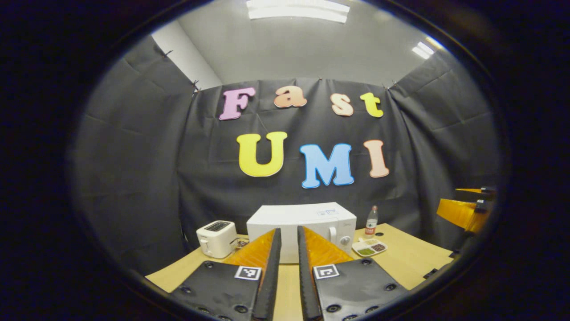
the plastic bottle near [371, 220] z-depth (m) = 0.647
proximity winner the spot at pixel [348, 251] vs the spot at pixel [275, 70] = spot at pixel [348, 251]
the white microwave near [302, 223] distance from lens (m) = 0.497
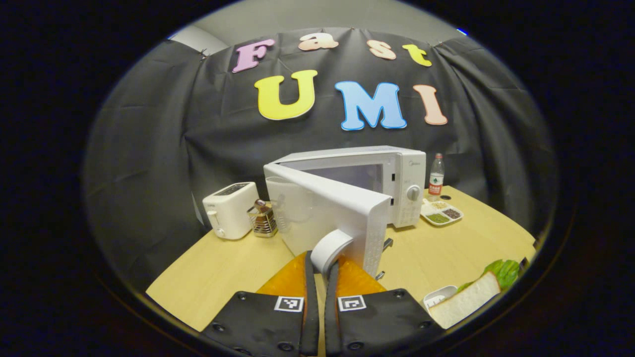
the white microwave near [402, 178] z-depth (m) = 0.388
proximity winner the spot at pixel [265, 148] vs the white toaster near [230, 215] = white toaster near [230, 215]
the spot at pixel [213, 160] distance from lens (m) = 0.754
